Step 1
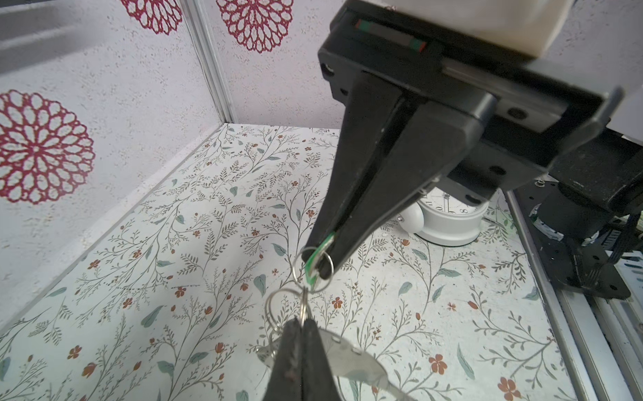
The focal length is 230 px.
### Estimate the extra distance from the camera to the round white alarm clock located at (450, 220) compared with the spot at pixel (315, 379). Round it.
28 cm.

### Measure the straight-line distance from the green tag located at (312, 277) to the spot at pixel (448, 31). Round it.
11 cm.

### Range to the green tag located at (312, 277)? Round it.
11 cm.

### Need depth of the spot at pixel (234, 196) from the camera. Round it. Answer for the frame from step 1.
48 cm.

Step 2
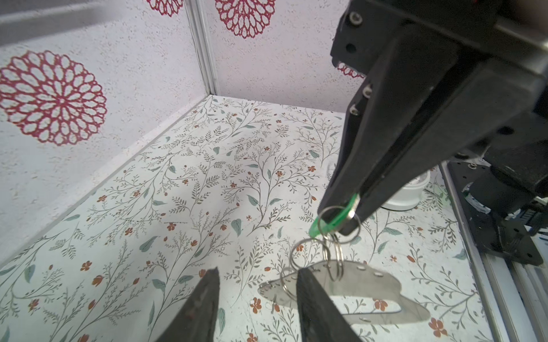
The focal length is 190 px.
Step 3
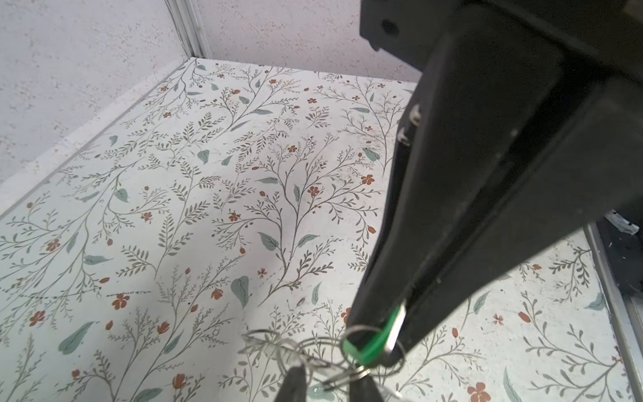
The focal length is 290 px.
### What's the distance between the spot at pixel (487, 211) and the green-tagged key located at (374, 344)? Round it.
4 cm.

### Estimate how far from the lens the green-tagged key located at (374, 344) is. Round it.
8 cm.

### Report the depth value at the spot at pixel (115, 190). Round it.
40 cm.

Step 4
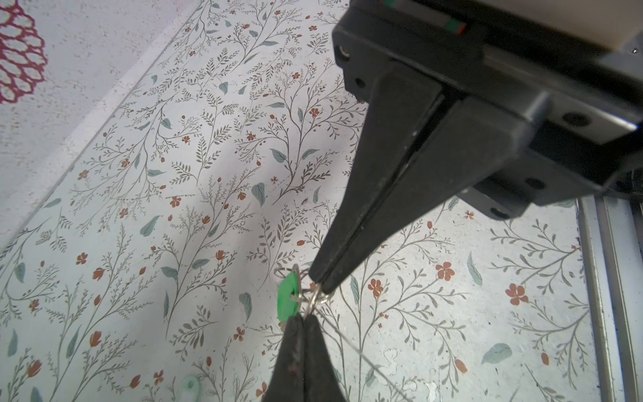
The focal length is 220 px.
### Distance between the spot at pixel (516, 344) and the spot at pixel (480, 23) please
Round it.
26 cm.

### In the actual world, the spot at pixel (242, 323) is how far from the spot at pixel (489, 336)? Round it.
24 cm.

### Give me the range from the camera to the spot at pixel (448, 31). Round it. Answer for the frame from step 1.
9 cm.

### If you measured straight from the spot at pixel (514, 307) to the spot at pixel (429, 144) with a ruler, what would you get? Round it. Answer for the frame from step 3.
29 cm.

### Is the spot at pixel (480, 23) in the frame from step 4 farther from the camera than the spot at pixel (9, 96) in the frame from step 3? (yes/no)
No.

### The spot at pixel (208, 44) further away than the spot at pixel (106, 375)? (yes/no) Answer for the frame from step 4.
Yes.

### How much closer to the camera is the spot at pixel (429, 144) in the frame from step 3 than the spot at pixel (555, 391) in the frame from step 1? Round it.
19 cm.

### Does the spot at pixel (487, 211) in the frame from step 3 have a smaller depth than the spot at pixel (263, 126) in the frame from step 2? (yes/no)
Yes.

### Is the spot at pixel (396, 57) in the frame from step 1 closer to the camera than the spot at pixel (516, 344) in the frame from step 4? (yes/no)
Yes.

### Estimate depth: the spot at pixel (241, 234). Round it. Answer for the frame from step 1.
41 cm.

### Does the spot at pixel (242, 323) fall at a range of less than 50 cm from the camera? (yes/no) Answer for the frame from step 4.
Yes.

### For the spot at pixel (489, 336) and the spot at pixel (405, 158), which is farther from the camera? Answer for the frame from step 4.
The spot at pixel (489, 336).

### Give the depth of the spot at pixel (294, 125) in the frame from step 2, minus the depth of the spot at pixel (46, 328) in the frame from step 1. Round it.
26 cm.

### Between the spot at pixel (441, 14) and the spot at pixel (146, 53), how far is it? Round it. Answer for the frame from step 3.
71 cm.

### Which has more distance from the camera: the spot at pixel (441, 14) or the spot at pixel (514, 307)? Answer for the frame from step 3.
The spot at pixel (514, 307).

